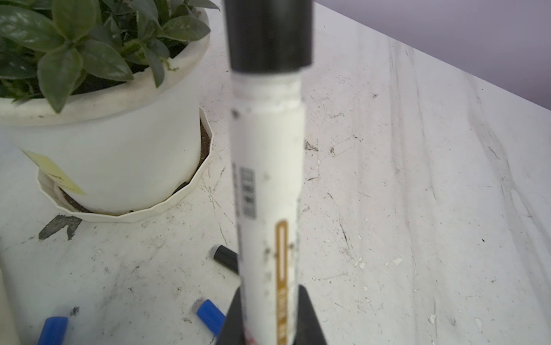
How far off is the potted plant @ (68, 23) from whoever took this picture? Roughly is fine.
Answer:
Close to 9 centimeters.
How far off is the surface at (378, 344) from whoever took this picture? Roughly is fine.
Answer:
Close to 21 centimeters.
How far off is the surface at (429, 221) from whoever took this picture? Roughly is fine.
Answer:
Close to 28 centimeters.
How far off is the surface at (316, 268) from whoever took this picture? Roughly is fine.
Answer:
Close to 24 centimeters.
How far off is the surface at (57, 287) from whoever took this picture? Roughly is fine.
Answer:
Close to 21 centimeters.
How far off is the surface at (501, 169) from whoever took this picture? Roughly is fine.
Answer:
Close to 34 centimeters.
